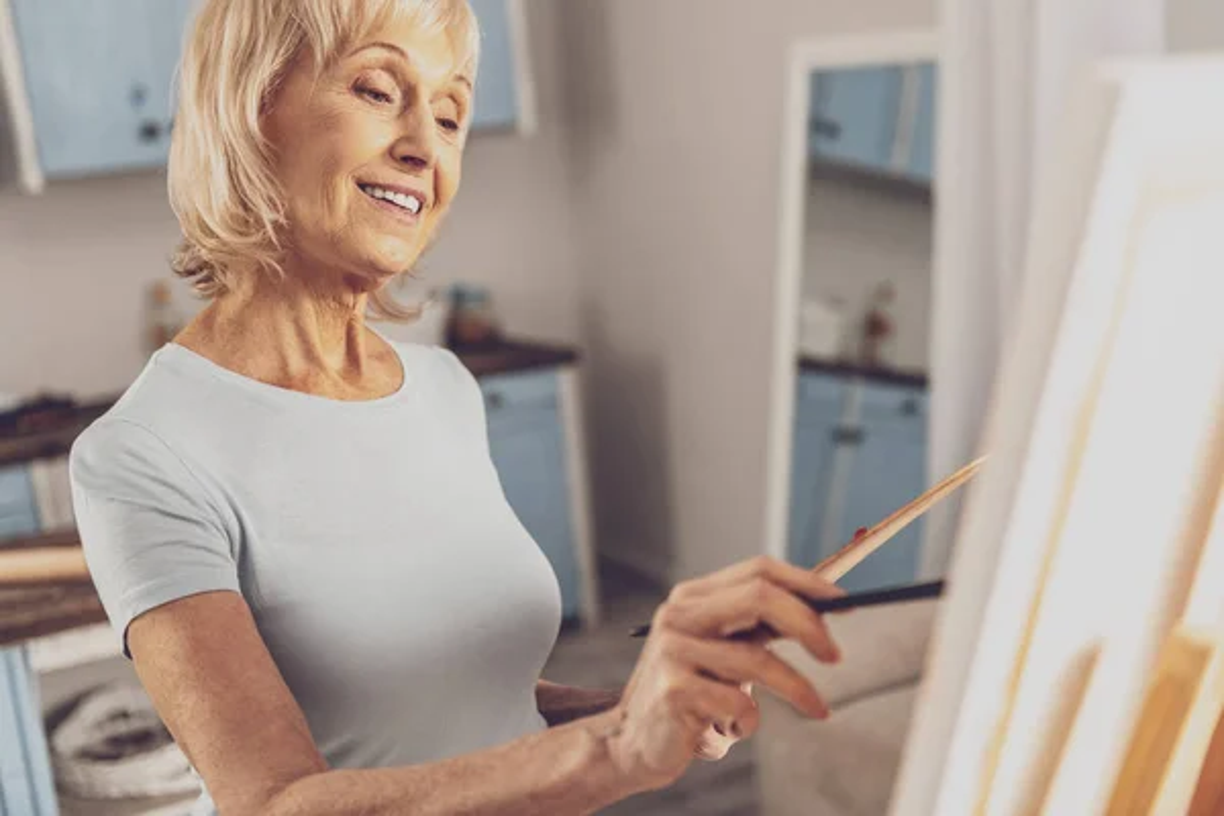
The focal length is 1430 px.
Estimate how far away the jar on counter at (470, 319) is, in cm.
330.7
